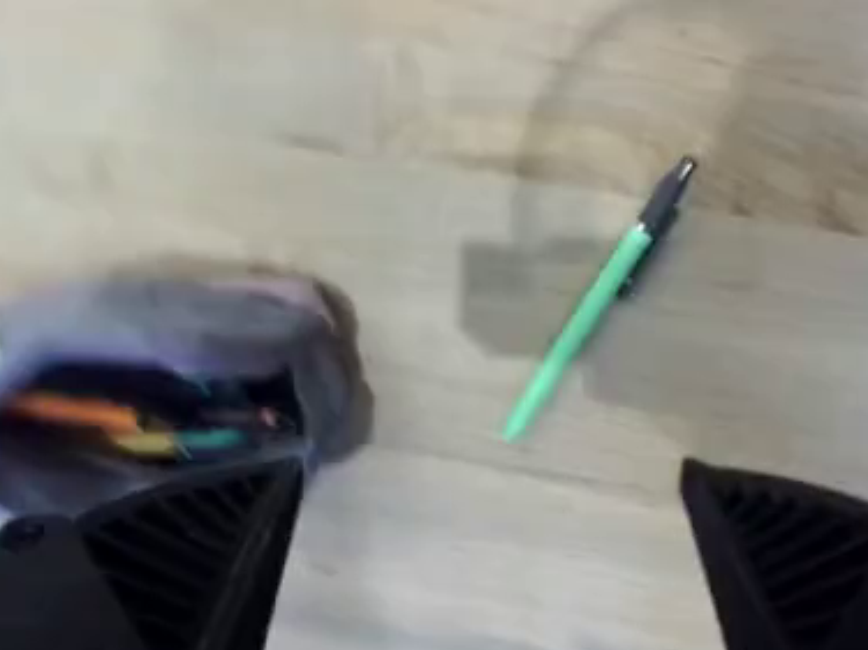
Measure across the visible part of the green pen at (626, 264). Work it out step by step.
Physical size ≈ 14.7 cm
Edges: (509, 440), (694, 163)
Apparent size = √((694 - 509)² + (440 - 163)²) = 333 px
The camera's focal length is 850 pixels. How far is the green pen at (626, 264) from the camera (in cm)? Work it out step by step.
Distance from the camera = focal length · physical size / apparent size = 850 · 14.7 / 333 = 37.5 cm
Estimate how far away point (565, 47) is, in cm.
34.0
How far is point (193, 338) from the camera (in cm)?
33.1
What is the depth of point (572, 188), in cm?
35.7
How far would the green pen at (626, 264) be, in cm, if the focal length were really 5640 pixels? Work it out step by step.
Distance from the camera = focal length · physical size / apparent size = 5640 · 14.7 / 333 = 249.0 cm
